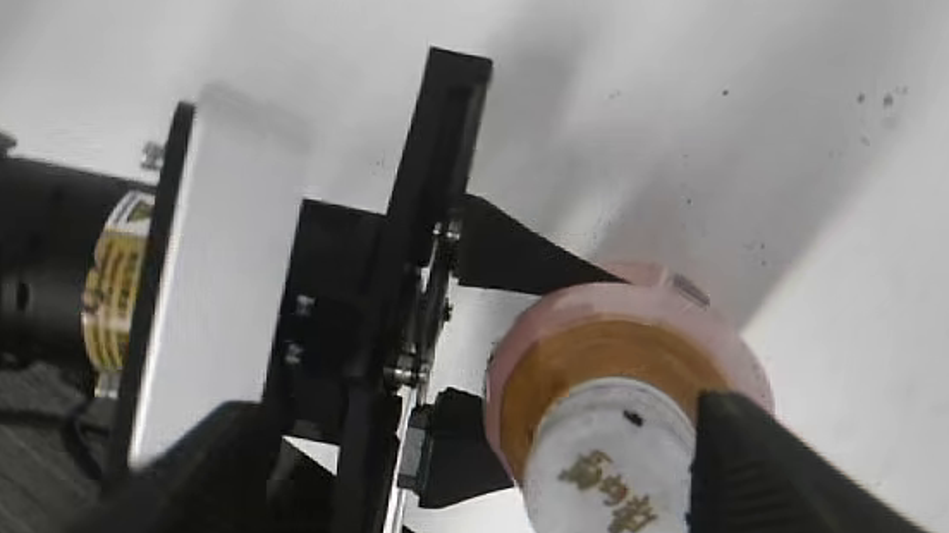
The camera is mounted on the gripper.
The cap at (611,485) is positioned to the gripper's right.
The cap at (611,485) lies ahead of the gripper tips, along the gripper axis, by 0.3 in.
